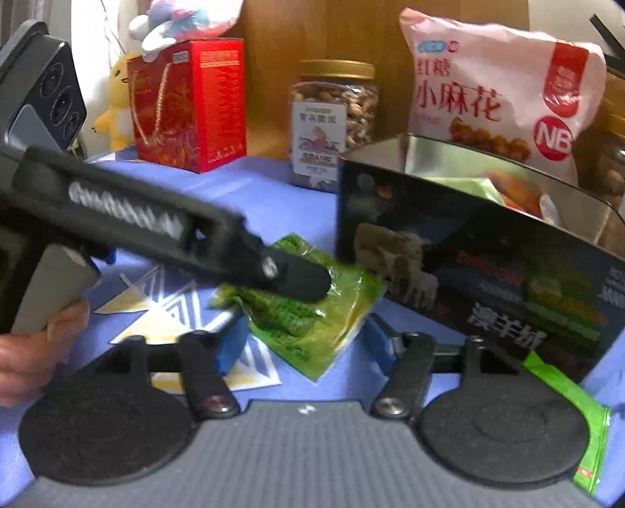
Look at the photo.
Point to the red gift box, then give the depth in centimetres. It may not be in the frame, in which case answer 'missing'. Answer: (x=191, y=101), 33cm
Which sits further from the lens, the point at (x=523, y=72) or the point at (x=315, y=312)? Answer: point at (x=523, y=72)
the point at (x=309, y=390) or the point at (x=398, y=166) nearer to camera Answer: point at (x=309, y=390)
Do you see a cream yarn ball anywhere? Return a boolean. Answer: False
